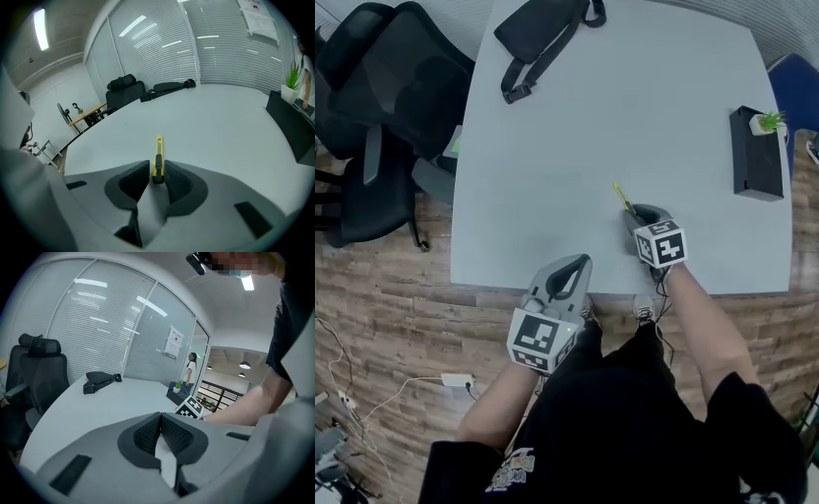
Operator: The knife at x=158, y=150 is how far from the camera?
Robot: approximately 14.1 centimetres
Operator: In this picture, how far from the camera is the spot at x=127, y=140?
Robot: approximately 18.8 centimetres
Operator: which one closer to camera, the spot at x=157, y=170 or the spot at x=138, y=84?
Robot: the spot at x=157, y=170
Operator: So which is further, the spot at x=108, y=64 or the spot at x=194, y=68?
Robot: the spot at x=108, y=64
